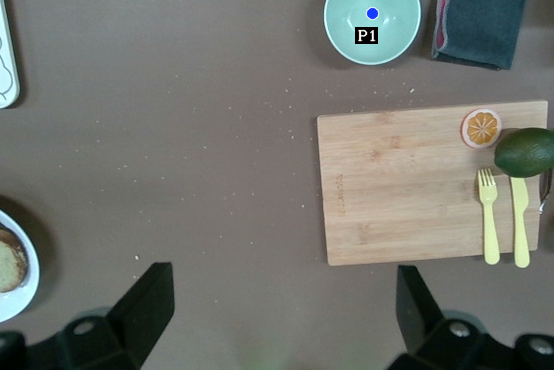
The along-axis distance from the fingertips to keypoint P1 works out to 36.6 cm.
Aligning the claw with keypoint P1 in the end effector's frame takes 9.3 cm to the right and 18.0 cm up.
